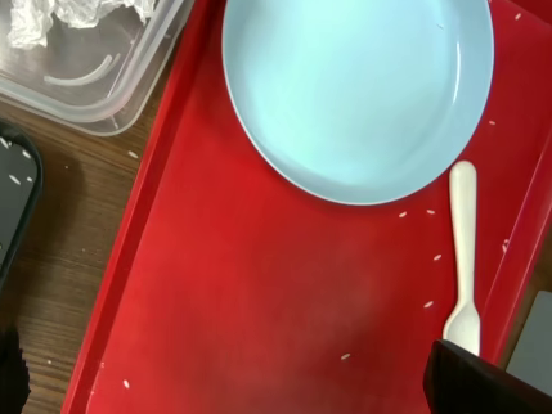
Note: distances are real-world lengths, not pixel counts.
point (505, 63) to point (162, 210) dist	0.27 m
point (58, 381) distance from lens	0.24 m
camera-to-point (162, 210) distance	0.25 m
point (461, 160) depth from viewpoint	0.32 m
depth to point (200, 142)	0.25 m
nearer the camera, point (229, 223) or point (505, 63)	point (229, 223)
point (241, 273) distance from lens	0.27 m
